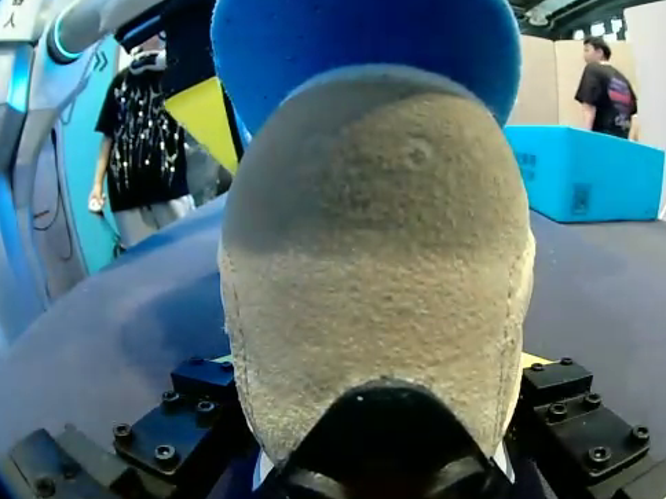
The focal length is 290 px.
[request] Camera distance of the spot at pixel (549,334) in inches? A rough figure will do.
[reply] approximately 5 inches
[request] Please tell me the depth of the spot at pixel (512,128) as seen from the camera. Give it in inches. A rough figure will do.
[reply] approximately 17 inches
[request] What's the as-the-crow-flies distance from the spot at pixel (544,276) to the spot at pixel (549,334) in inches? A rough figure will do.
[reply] approximately 3 inches
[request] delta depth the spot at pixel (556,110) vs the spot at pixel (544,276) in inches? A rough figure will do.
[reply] approximately 60 inches
